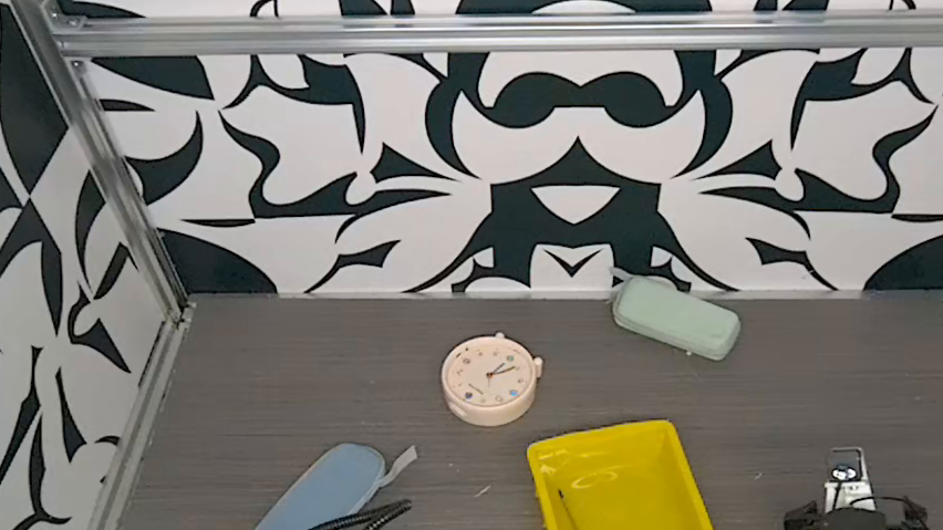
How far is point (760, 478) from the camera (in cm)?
104.6
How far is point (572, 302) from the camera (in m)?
1.242
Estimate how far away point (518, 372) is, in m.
1.111
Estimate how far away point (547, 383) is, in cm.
112.9
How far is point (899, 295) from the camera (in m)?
1.261
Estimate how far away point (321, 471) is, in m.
1.025
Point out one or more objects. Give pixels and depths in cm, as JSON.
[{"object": "green glasses case", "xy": [712, 330], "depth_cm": 116.4}, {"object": "yellow plastic bin", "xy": [634, 492], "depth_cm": 100.4}]
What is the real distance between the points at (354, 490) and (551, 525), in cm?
25.2
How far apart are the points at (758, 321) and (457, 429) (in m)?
0.477
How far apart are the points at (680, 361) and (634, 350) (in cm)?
6.5
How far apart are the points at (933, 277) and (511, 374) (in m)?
0.676
